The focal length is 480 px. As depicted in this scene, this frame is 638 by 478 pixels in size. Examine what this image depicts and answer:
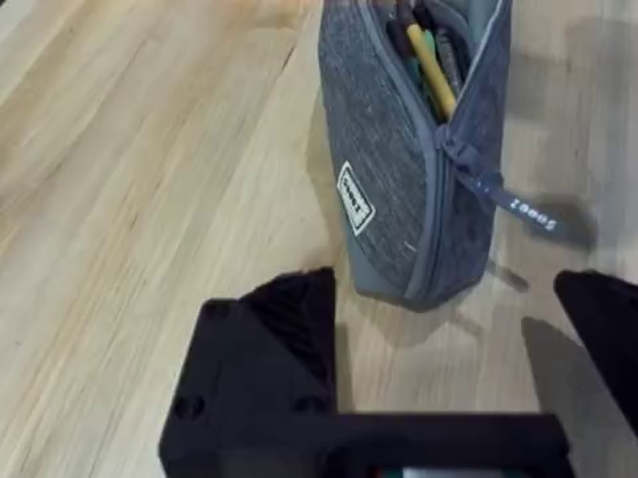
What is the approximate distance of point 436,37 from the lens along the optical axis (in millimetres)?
334

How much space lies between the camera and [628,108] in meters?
0.318

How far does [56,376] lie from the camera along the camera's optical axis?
0.289 m

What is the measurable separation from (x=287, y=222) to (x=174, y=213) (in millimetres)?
80

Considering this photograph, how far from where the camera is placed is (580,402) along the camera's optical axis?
0.237 m

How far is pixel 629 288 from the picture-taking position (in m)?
0.171

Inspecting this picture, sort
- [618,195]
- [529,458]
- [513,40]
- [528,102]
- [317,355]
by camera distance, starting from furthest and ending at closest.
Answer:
[513,40] > [528,102] > [618,195] > [317,355] > [529,458]

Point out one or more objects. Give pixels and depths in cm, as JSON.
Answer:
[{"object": "yellow pen", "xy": [427, 67], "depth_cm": 31.1}]

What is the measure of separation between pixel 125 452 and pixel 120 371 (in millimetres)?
45

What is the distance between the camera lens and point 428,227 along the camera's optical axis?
218 millimetres

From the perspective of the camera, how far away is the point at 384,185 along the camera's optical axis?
23.9cm

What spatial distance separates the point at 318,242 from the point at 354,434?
0.203 metres

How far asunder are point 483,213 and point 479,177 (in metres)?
0.028

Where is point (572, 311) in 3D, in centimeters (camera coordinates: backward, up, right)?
(-18.2, -2.8, 9.7)

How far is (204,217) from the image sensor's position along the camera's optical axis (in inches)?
12.94

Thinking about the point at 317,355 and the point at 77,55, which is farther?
the point at 77,55

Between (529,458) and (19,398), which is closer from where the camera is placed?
(529,458)

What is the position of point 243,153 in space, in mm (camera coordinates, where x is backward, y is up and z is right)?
(-351, 62, -54)
